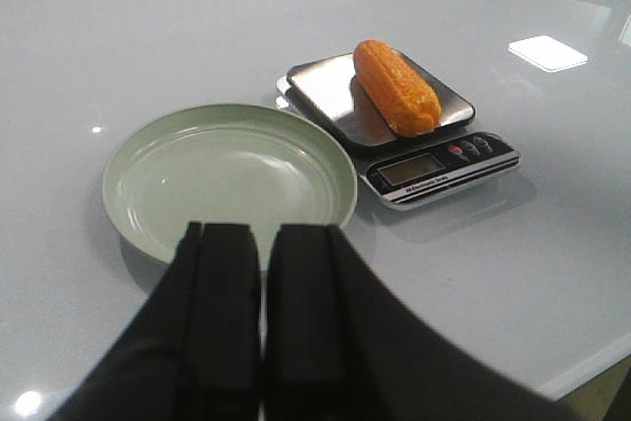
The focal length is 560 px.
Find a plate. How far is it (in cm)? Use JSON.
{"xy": [255, 165], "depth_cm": 48.1}
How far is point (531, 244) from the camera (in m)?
0.435
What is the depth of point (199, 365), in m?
0.075
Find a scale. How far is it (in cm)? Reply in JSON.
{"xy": [410, 173], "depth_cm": 45.9}
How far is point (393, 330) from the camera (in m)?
0.077
